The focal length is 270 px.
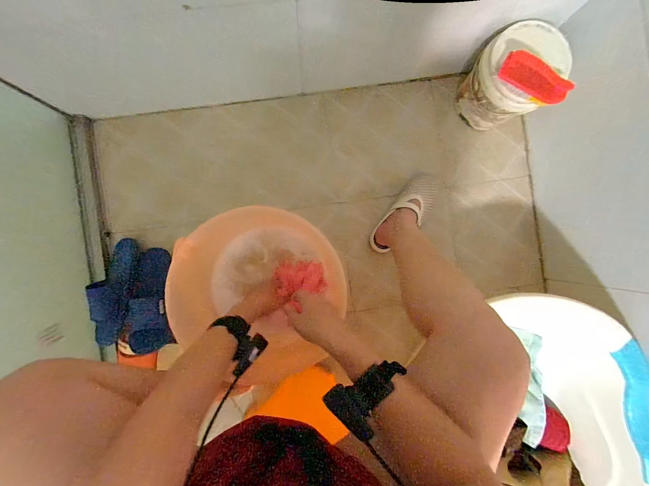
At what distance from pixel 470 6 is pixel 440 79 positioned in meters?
0.152

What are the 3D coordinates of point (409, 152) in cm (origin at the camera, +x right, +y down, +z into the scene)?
(24.8, -26.4, 80.0)

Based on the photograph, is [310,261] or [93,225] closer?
[310,261]

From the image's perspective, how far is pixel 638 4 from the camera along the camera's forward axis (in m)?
0.510

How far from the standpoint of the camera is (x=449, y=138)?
2.573 feet

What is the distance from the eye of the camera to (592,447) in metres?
0.624

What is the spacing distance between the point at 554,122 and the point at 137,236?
1123 mm

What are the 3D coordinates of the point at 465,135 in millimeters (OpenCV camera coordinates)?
(398, -306, 776)

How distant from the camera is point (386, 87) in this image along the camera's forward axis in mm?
752

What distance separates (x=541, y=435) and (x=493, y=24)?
3.257 ft

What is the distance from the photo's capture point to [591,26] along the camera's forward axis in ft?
1.890

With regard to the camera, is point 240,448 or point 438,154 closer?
point 240,448

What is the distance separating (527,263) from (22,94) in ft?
3.912

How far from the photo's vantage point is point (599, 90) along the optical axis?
59.7 centimetres

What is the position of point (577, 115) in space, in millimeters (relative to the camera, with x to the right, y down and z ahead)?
(604, -306, 654)

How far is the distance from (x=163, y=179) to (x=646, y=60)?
107.0 cm

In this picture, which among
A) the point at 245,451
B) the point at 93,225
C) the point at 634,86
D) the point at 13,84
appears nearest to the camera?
the point at 245,451

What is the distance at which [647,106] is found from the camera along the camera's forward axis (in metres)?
0.518

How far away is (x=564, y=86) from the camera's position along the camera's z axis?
0.537 metres

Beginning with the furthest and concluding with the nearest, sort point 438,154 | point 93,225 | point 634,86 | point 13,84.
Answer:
1. point 438,154
2. point 93,225
3. point 634,86
4. point 13,84

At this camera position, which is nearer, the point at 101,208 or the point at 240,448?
the point at 240,448

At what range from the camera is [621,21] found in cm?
53.6

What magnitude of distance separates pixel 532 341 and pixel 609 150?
48.6 cm
